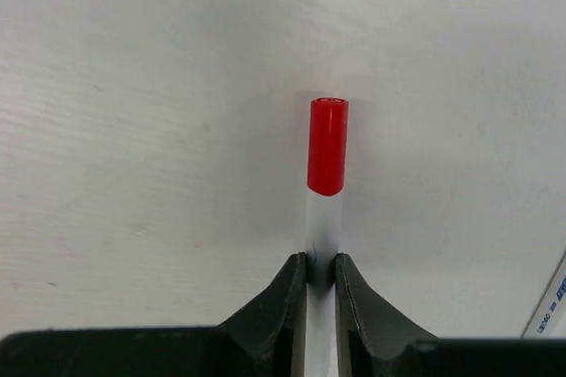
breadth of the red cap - 11 millimeters
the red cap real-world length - 31 millimeters
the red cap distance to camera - 123 millimeters
